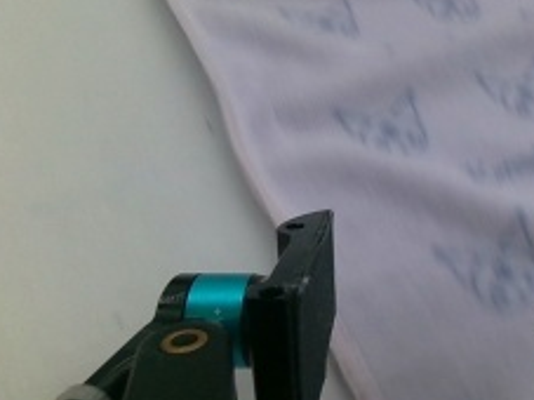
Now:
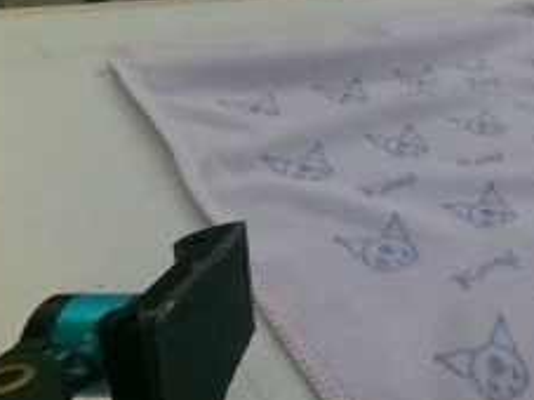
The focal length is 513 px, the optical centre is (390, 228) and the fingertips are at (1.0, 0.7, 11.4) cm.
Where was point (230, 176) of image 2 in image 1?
[289, 140]
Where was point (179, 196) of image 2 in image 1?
[225, 169]
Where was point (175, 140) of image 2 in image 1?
[219, 75]
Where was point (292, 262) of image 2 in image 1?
[377, 293]
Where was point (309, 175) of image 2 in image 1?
[396, 142]
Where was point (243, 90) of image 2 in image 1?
out of view
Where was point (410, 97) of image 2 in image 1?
out of view
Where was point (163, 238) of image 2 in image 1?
[201, 238]
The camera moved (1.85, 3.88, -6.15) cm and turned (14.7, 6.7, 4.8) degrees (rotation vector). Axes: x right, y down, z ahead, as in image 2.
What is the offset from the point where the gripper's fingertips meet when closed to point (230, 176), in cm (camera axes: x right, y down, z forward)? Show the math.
Match in image 1: (289, 140)
Lens distortion: small
Corrected for the turn = (289, 140) rotated by (-14.7, -6.7, -4.8) degrees = (224, 283)
Parallax in y = 283 - 176 = 107 px
Pixels from centre = 283 - 228 = 55 px
Depth = (focal length * move down - pixels from centre * move ahead) / parallax = (513 * 3.88 - 55 * (-6.15)) / 107 = (1990.44 - (-338.25)) / 107 = 2328.69 / 107 = 21.8 cm
Right of the camera = (x - centre x) * depth / focal length = (230 - 390) * 21.8 / 513 = -6.8 cm
Down from the camera = (y - centre y) * depth / focal length = (176 - 228) * 21.8 / 513 = -2.2 cm
Offset = (right, down, depth) - fingertips = (-6.8, -2.2, 21.8) - (1.0, 0.7, 11.4) = (-7.8, -2.9, 10.4) cm
Would closing now pinch that exact spot? no
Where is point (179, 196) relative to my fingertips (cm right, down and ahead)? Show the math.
Match in image 1: (225, 169)
Lens distortion: small
Corrected for the turn = (225, 169) rotated by (-14.7, -6.7, -4.8) degrees = (155, 319)
Parallax in y = 319 - 196 = 123 px
Pixels from centre = 319 - 228 = 91 px
Depth = (focal length * move down - pixels from centre * move ahead) / parallax = (513 * 3.88 - 91 * (-6.15)) / 123 = (1990.44 - (-559.65)) / 123 = 2550.09 / 123 = 20.7 cm
Right of the camera = (x - centre x) * depth / focal length = (179 - 390) * 20.7 / 513 = -8.5 cm
Down from the camera = (y - centre y) * depth / focal length = (196 - 228) * 20.7 / 513 = -1.3 cm
Offset = (right, down, depth) - fingertips = (-8.5, -1.3, 20.7) - (1.0, 0.7, 11.4) = (-9.5, -2.0, 9.3) cm
Would closing now pinch that exact spot? no
